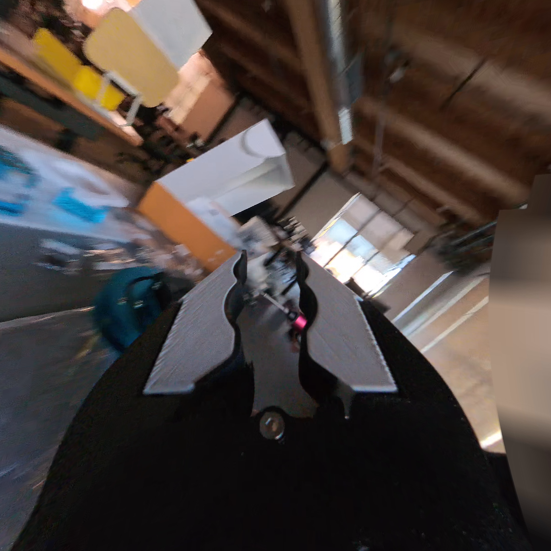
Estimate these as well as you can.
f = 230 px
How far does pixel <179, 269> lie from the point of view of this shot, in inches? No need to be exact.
about 19 inches
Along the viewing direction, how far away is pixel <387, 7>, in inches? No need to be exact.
about 94 inches
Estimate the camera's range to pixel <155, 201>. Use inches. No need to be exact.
about 22 inches
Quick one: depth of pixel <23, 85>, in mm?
about 879 millimeters
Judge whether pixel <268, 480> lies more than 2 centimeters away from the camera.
yes
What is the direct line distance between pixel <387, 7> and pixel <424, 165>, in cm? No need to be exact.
about 259 centimeters
